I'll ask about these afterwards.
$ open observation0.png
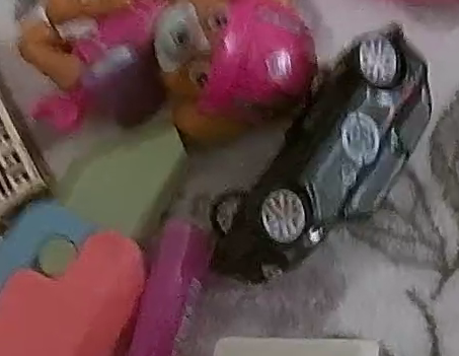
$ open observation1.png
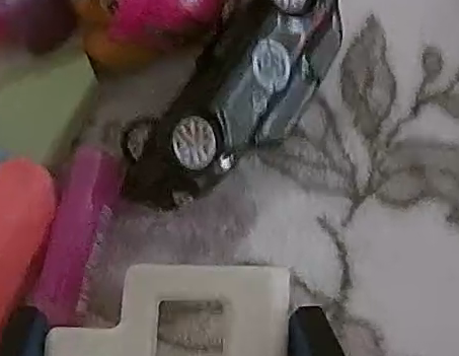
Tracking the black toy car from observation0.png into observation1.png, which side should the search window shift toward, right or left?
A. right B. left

B. left

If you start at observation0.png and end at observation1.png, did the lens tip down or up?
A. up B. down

B. down

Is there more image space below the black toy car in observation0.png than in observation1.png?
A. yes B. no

B. no

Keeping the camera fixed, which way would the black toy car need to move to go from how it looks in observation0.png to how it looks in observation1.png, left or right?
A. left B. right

A. left

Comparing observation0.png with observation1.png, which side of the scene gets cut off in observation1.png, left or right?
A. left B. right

A. left

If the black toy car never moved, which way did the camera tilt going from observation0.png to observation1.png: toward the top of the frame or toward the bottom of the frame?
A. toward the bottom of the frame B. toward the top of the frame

A. toward the bottom of the frame

